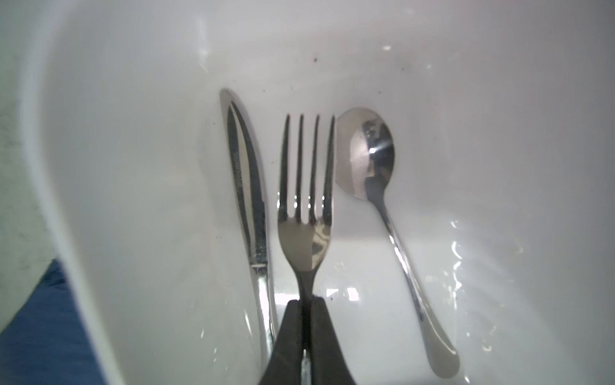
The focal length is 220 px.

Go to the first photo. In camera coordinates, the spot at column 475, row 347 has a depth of 14 cm.
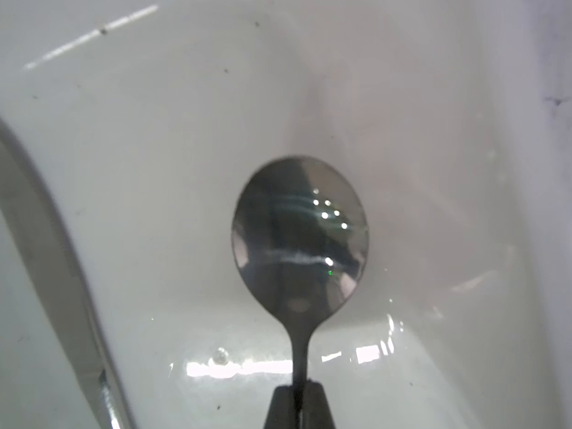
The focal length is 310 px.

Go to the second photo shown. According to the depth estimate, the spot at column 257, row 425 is 12 cm from the camera.
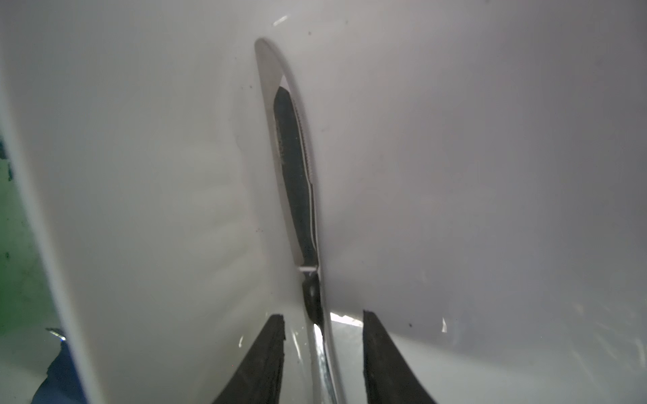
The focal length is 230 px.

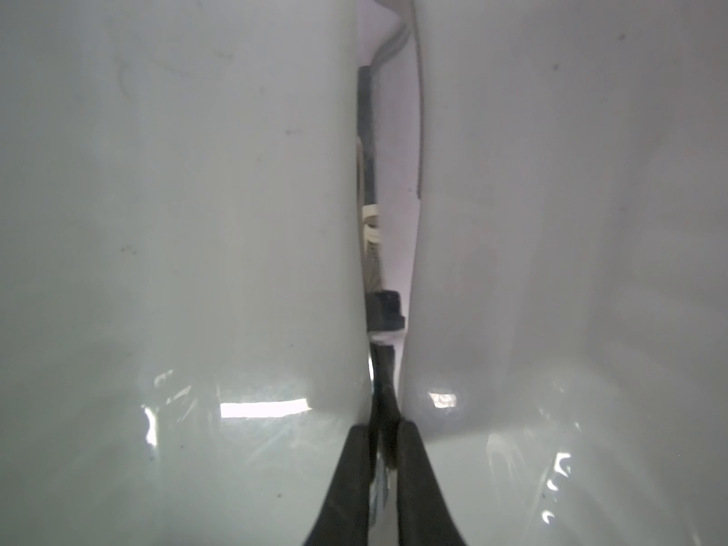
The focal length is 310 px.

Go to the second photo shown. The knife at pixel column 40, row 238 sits 11 cm from the camera.
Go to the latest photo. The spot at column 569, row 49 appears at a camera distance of 7 cm.
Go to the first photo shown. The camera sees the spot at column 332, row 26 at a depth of 11 cm.
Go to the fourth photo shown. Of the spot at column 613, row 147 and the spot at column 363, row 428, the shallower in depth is the spot at column 613, row 147.
